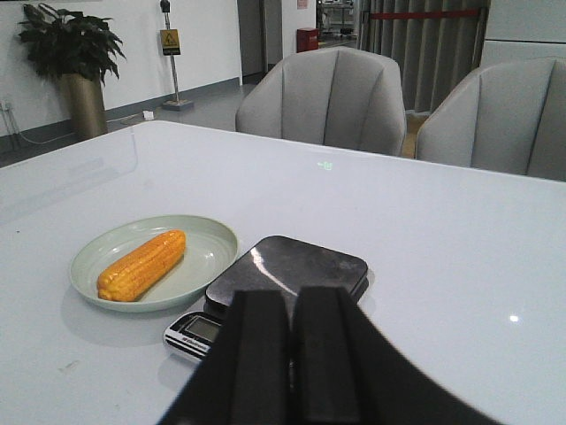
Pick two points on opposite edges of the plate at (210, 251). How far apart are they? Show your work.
Real size ≈ 19.0 cm
Opposite edges: (71, 283), (237, 244)
Size in pixels = √((237 − 71)² + (283 − 244)²) = 171 px
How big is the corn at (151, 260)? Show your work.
Real size ≈ 12.6 cm
Opposite edges: (102, 298), (185, 235)
Size in pixels = √((185 − 102)² + (298 − 235)²) = 104 px
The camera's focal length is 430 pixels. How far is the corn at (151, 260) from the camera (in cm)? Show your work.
Depth = focal length × real size ÷ size in pixels = 430 × 12.6 ÷ 104 = 52.1 cm
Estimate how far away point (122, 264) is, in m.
0.477
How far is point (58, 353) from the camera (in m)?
0.423
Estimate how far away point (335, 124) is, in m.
1.235
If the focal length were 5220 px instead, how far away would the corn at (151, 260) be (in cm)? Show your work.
Depth = focal length × real size ÷ size in pixels = 5220 × 12.6 ÷ 104 = 632.4 cm
